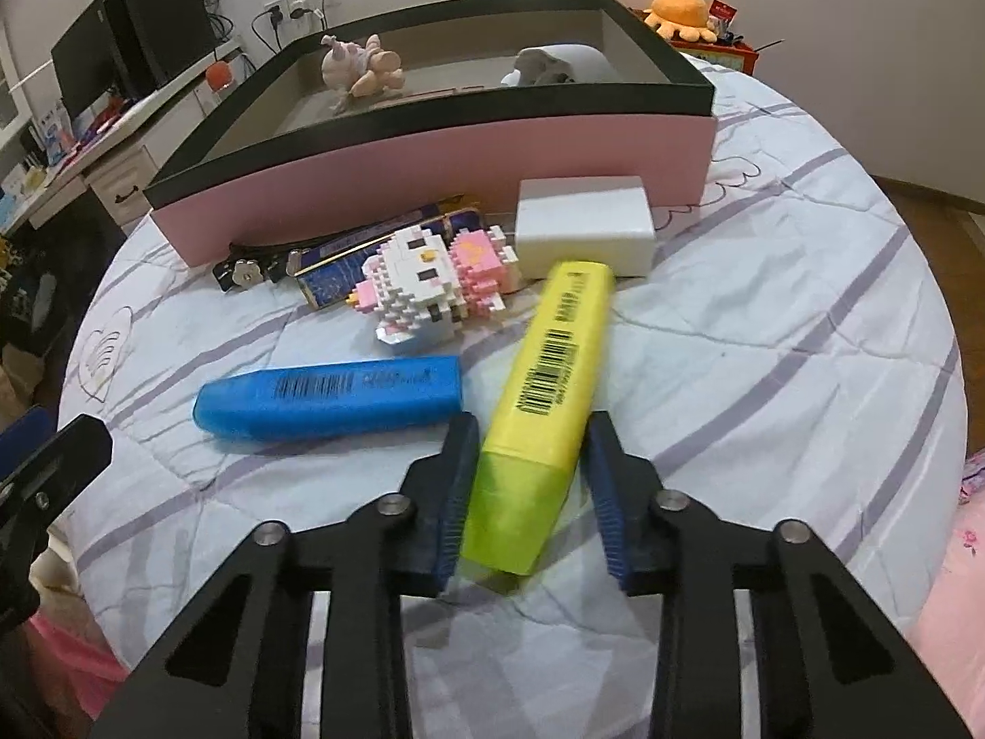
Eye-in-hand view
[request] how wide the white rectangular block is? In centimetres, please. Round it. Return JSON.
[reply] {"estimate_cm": 5}
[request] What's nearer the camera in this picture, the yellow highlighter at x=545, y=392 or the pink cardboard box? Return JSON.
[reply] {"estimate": "yellow highlighter"}
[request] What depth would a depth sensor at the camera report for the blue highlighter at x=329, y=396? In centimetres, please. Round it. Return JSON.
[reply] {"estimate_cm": 12}
